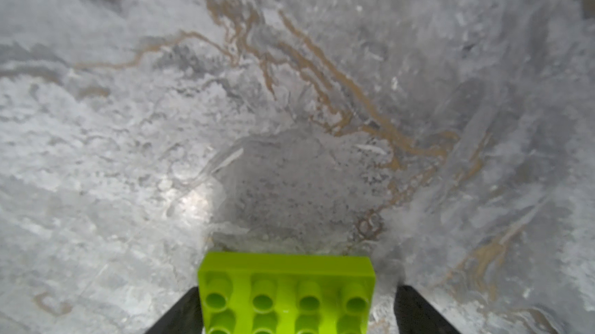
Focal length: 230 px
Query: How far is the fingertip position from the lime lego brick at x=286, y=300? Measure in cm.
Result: 1.4
